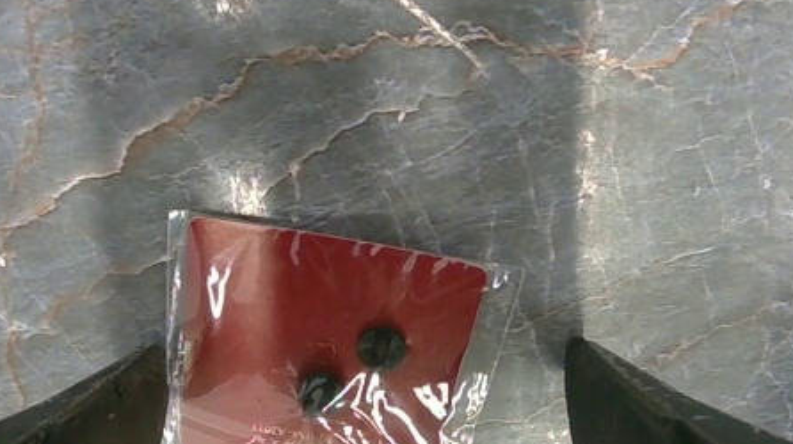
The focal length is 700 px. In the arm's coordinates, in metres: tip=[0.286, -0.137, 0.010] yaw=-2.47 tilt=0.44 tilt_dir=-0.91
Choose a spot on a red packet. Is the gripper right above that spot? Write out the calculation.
Red packet: at (329, 386)
Going straight down, the gripper lands at: (362, 364)
Gap right in the picture ≈ -0.007 m
Gap up in the picture ≈ -0.006 m
Picture right, in the arm's axes = (cos(yaw), sin(yaw)) = (cos(-2.47), sin(-2.47)) = (-0.783, -0.622)
Picture up, in the arm's axes = (-sin(yaw), cos(yaw)) = (0.622, -0.783)
Move = gap right × picture right + gap up × picture up = -0.007 × (-0.783, -0.622) + (-0.006) × (0.622, -0.783) = (0.002, 0.009) m
Target = tip + move = (0.286, -0.137) + (0.002, 0.009) = (0.288, -0.128) m
Length of the move = √(0.002² + 0.009²) = 0.009 m
Lined up (within 0.02 m)? 0.009 < 0.02, so yes
